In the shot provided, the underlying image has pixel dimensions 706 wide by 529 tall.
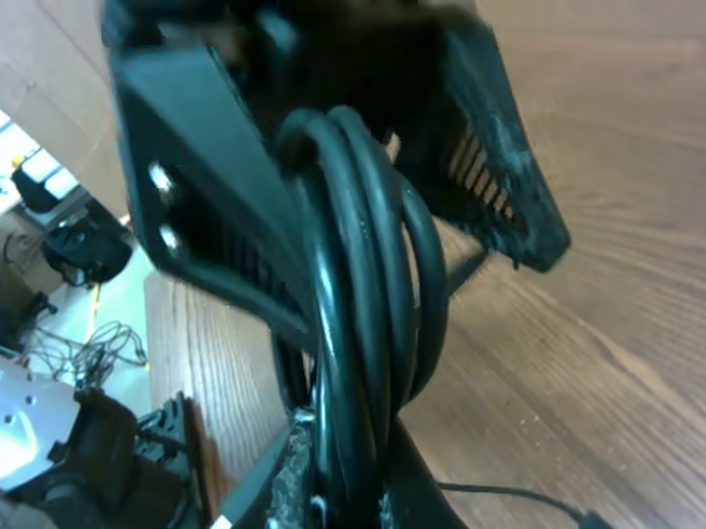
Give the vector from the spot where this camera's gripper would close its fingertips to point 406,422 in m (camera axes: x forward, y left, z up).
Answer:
(0.312, -0.043, -0.101)

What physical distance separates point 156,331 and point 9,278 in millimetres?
3020

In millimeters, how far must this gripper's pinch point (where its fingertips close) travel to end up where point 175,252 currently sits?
71

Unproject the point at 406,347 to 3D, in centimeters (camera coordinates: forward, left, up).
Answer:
(7.6, -0.9, -1.3)

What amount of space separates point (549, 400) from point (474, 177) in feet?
0.867

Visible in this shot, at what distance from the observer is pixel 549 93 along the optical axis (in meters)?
0.631

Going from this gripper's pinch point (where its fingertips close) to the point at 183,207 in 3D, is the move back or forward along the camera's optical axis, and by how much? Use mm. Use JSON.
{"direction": "forward", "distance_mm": 30}

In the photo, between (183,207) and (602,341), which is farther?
(602,341)

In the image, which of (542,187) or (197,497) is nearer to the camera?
(542,187)

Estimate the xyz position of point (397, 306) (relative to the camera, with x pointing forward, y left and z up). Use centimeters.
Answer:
(7.5, -0.7, -0.7)

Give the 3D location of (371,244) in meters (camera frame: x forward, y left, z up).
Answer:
(0.076, -0.003, 0.003)

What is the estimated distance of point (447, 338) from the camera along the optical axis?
0.445 meters

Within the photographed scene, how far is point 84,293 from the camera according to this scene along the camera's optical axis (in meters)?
3.132

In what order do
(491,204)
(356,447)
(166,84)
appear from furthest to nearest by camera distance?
1. (491,204)
2. (166,84)
3. (356,447)

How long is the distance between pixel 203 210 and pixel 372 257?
6.6 cm

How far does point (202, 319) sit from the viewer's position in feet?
2.275

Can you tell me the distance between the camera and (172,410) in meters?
0.544

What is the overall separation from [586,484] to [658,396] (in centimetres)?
7.9

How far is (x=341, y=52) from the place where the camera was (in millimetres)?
133

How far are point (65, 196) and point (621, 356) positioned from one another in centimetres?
128.4

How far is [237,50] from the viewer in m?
0.129

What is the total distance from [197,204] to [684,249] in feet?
1.325

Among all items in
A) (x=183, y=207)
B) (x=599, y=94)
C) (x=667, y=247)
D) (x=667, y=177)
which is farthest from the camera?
(x=599, y=94)

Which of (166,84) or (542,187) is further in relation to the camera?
(542,187)

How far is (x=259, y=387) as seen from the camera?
532mm

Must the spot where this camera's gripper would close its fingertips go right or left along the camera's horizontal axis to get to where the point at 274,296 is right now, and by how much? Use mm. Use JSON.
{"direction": "left", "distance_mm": 22}

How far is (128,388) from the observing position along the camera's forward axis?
212.0 cm
